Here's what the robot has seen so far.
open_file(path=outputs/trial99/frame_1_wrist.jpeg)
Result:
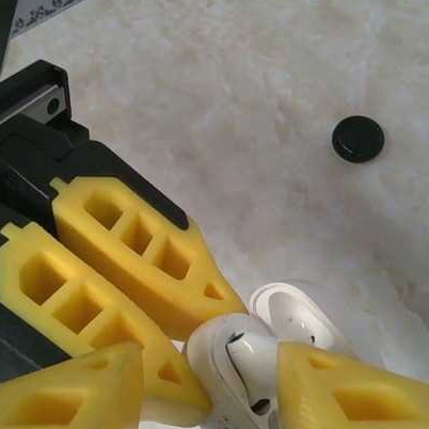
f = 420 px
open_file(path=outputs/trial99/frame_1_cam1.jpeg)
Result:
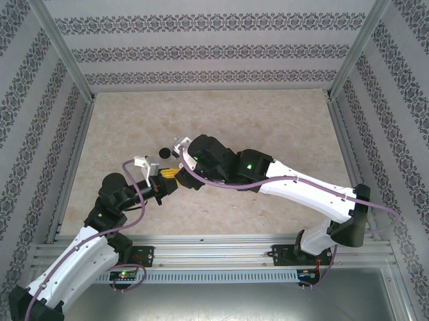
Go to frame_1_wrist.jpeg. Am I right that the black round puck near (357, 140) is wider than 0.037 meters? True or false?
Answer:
true
